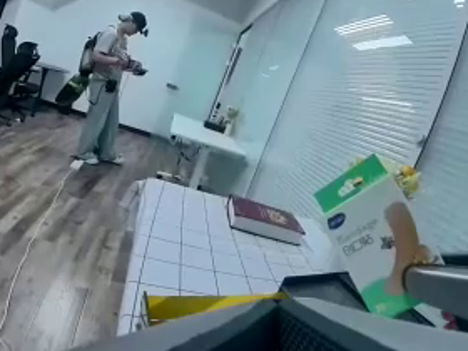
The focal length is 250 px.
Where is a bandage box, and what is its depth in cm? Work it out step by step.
Position in the image: (366, 219)
Endpoints: (343, 258), (412, 220)
Apparent span = √((412 - 343)² + (258 - 220)²) = 79 px
Physical span ≈ 6.2 cm
Distance from the camera = focal length · physical span / apparent span = 250 · 6.2 / 79 = 19.6 cm
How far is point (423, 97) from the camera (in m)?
0.70
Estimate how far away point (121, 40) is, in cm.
218.3
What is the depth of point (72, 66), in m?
3.25
